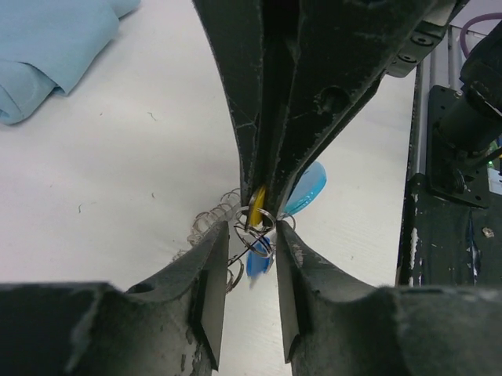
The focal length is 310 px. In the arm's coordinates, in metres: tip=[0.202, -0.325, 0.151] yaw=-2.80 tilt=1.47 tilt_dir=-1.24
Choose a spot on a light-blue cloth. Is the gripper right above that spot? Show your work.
Light-blue cloth: pixel (51, 38)
Spot straight below the gripper: (250, 226)
Error right in the image ≈ -0.228 m
Error up in the image ≈ 0.277 m
Image right, in the arm's axes = (cos(yaw), sin(yaw)) = (cos(-2.80), sin(-2.80)) = (-0.942, -0.335)
Image up, in the arm's axes = (-sin(yaw), cos(yaw)) = (0.335, -0.942)
Move = error right × image right + error up × image up = -0.228 × (-0.942, -0.335) + 0.277 × (0.335, -0.942) = (0.308, -0.185) m
Target = tip + move = (0.202, -0.325) + (0.308, -0.185) = (0.510, -0.510) m
Length of the move = √(0.308² + (-0.185)²) = 0.359 m
Lined up (within 0.02 m)? 0.359 ≥ 0.02, so no
